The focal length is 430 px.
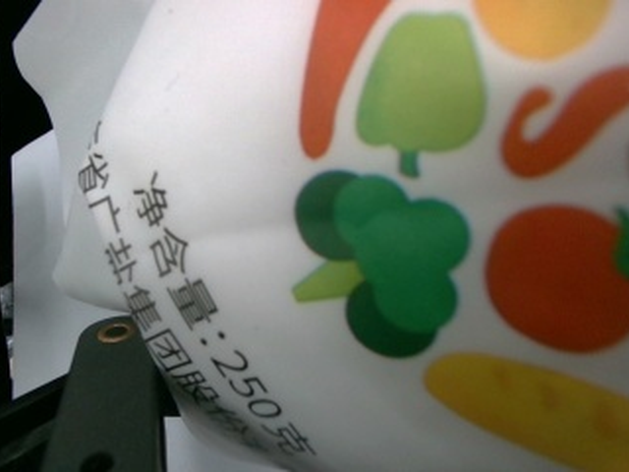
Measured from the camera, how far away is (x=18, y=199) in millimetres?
286

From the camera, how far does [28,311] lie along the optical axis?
8.19 inches

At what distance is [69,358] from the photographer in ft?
0.594

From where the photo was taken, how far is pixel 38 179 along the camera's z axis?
11.60 inches

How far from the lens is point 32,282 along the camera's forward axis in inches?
8.77

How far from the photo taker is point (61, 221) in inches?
9.93

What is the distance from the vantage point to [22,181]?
0.986 ft

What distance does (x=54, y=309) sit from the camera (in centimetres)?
20.4
